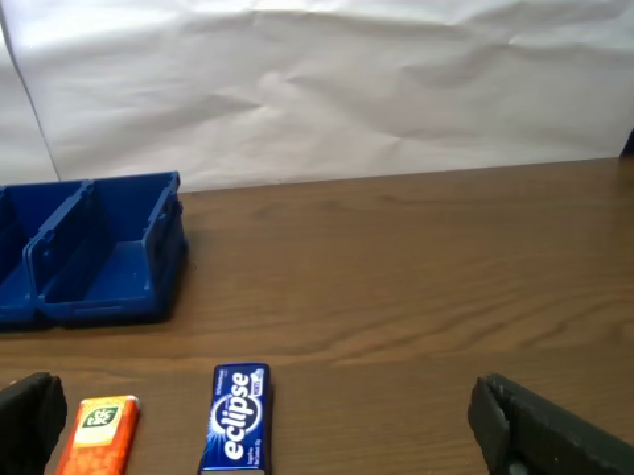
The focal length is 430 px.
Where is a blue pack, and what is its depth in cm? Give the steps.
Location: (238, 416)
Edges: (209, 418), (270, 418)
Size in the image = 270 - 209 = 61 px
True size ≈ 3.7 cm
Distance = focal length * true size / size in the image = 430 * 3.7 / 61 = 26.1 cm
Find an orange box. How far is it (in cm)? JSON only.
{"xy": [98, 433], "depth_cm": 26.6}
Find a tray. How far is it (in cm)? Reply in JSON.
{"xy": [27, 257], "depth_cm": 34.0}
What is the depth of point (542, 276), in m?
0.399
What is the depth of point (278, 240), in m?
0.488
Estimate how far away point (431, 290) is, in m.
0.392
